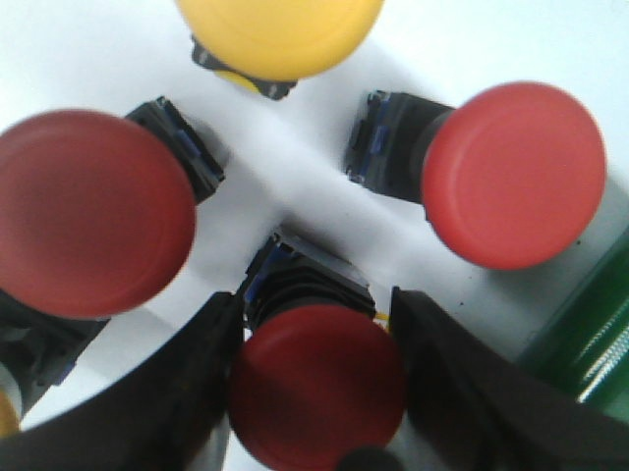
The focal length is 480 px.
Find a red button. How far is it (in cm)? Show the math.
Position in the image: (96, 200)
Edge pixels: (97, 113), (97, 316)
Size in pixels = 316 - 113 = 203 px
Physical size ≈ 3.7 cm
Depth = focal length × physical size / size in pixels = 480 × 3.7 / 203 = 8.7 cm
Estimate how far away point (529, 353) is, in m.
0.128
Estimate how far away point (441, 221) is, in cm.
9.7
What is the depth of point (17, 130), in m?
0.082
